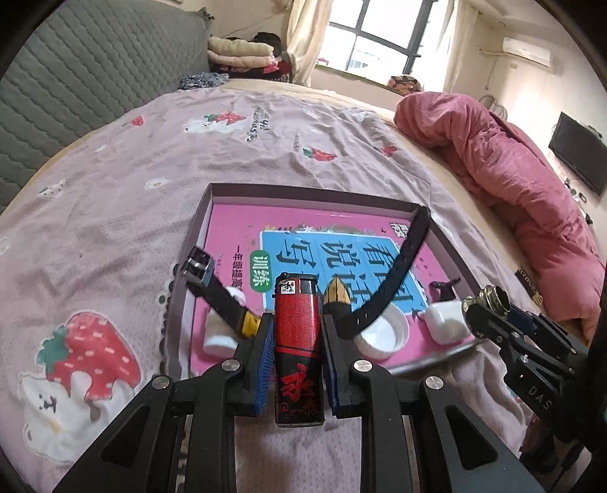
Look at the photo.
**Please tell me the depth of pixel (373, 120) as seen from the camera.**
26.0 inches

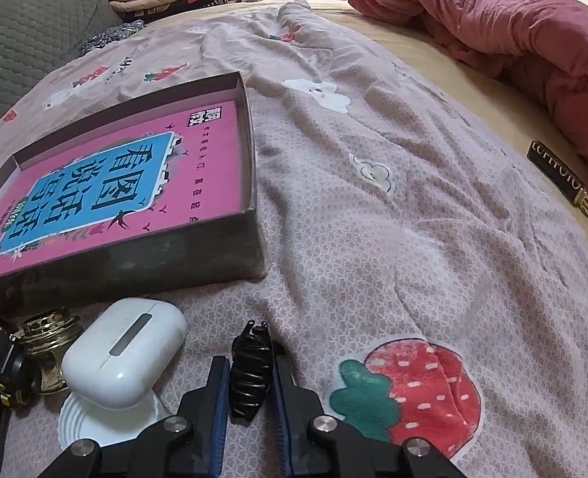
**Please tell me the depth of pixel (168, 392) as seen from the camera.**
4.4 inches

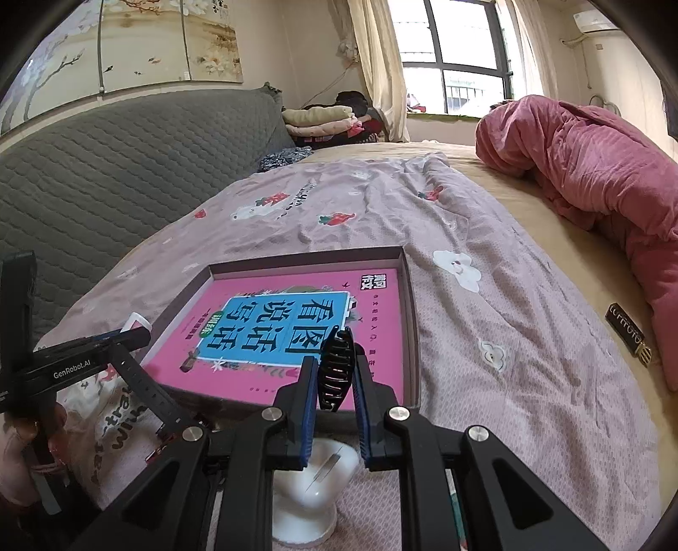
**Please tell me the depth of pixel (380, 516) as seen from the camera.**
4.9 inches

